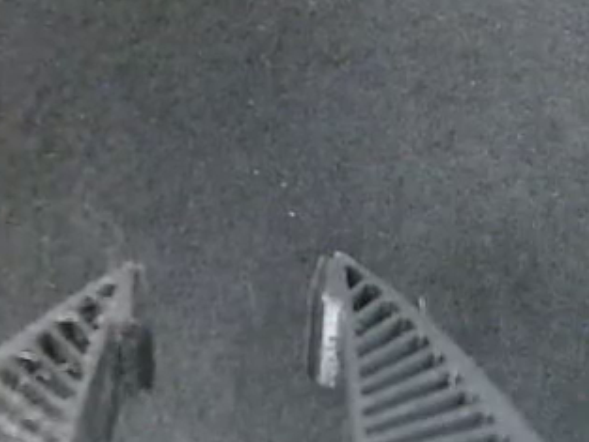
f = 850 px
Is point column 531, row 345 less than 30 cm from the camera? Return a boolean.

True

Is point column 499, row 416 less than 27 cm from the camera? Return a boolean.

True

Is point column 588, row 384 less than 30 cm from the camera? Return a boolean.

True

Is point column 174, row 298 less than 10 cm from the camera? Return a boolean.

False

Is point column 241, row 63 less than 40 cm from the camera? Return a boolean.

True

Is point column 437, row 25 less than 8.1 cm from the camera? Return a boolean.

False

